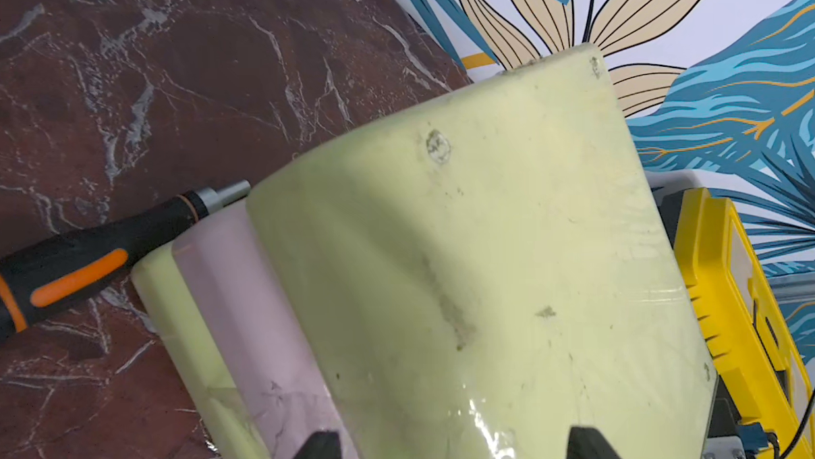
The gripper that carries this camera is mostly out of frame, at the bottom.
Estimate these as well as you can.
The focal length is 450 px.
### The orange-and-black screwdriver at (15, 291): how far in front of the fingers, along the direction the hand points in centimeters?
10.0 centimeters

### Compared with the jaws, is the orange-and-black screwdriver on the left or the right?
Left

